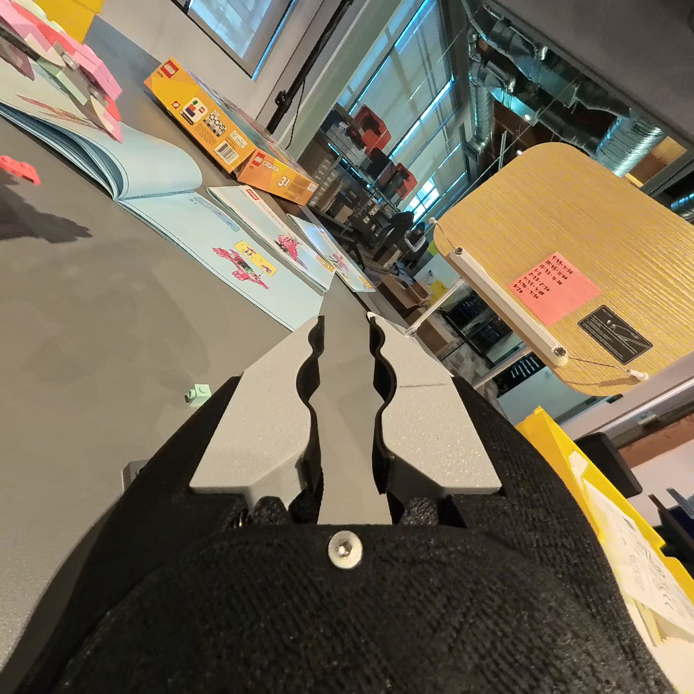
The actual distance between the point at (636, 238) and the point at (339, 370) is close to 1.4 feet.
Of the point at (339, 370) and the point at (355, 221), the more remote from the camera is the point at (355, 221).
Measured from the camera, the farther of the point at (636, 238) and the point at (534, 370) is the point at (534, 370).
